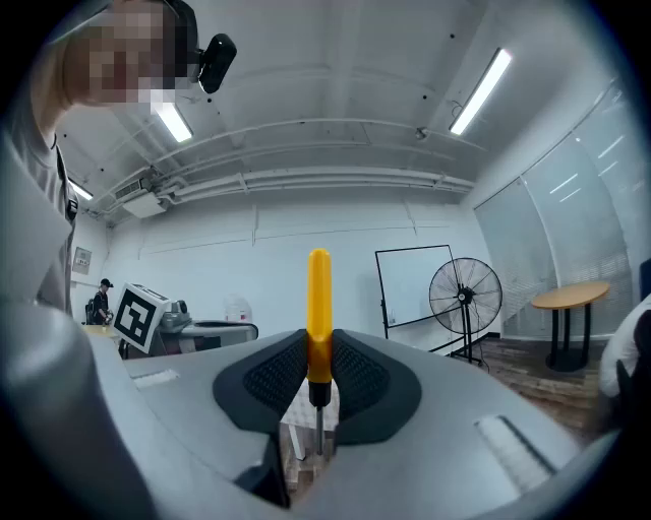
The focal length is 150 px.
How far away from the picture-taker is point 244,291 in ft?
5.98

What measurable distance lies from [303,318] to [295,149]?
7.336 ft

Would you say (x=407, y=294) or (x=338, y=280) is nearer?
(x=407, y=294)

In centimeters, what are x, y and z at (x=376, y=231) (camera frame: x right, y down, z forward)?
(76.2, -36.9, 216.3)

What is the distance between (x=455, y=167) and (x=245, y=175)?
3571 millimetres

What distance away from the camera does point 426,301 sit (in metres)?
1.60

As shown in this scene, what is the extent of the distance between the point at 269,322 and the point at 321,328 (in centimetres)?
193.0

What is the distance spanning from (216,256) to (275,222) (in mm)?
985

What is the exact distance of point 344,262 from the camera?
6.579ft

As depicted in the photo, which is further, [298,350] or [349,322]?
[349,322]

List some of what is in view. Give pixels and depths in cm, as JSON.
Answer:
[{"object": "screwdriver", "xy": [317, 300], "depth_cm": 10.9}]

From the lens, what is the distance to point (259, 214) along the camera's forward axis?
214.5cm

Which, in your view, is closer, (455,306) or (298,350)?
(298,350)

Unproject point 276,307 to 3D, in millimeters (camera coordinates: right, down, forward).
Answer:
(-603, 635, 1800)

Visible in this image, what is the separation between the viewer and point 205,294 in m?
1.76

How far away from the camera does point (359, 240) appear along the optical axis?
210.4cm

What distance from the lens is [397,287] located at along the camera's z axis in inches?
64.59

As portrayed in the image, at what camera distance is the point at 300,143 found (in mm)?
1764
